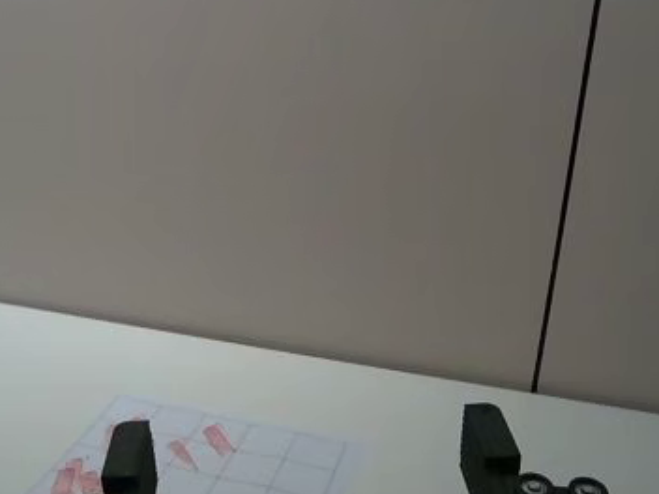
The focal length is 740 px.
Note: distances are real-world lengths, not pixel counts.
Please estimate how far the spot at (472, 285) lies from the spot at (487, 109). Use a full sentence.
In the real scene, the spot at (472, 285) and the spot at (487, 109) are separated by 14.7 centimetres, point to point.
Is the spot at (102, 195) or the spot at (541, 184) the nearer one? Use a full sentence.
Of the spot at (541, 184) and the spot at (102, 195), the one nearer the lens is the spot at (541, 184).
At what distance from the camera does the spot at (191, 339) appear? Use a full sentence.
The spot at (191, 339) appears at a camera distance of 68.7 centimetres.
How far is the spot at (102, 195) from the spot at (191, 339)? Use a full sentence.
The spot at (102, 195) and the spot at (191, 339) are 15.8 centimetres apart.
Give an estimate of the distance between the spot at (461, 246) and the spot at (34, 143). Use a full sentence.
The Euclidean distance from the spot at (461, 246) to the spot at (34, 143) measures 39.6 centimetres.
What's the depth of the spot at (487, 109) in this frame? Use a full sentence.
The estimated depth of the spot at (487, 109) from the camera is 56.6 centimetres.
